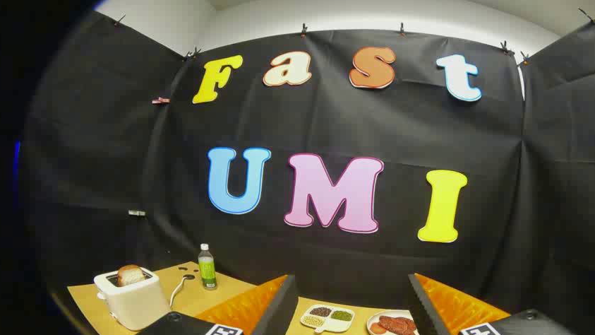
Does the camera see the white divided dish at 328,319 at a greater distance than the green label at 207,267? no
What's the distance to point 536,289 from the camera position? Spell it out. thirty-seven centimetres
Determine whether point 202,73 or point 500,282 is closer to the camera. point 500,282
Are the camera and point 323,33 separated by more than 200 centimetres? no
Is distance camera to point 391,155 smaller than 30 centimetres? no
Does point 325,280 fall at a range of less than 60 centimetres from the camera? no
